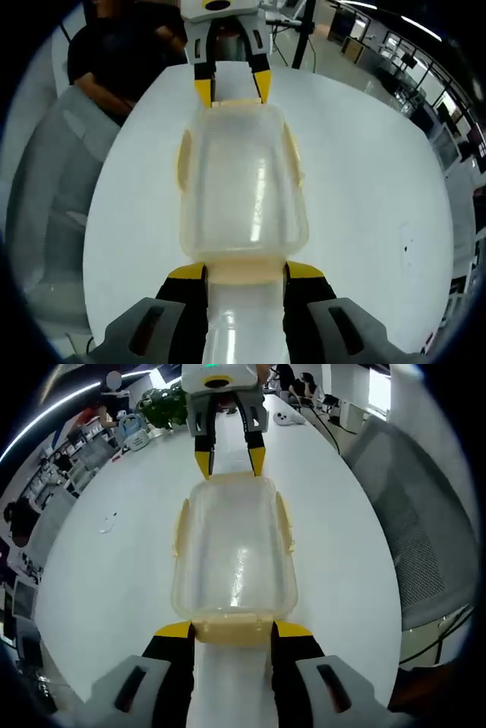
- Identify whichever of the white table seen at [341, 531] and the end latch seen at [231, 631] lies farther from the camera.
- the white table
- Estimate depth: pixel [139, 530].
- 26.9 cm
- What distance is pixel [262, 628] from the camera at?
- 10.6 cm
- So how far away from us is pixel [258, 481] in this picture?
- 20.5 cm
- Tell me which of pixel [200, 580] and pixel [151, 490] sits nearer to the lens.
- pixel [200, 580]
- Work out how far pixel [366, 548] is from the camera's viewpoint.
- 19.0 cm
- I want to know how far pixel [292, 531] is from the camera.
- 22.1 cm
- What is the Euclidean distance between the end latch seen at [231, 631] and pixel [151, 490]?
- 36.7 cm
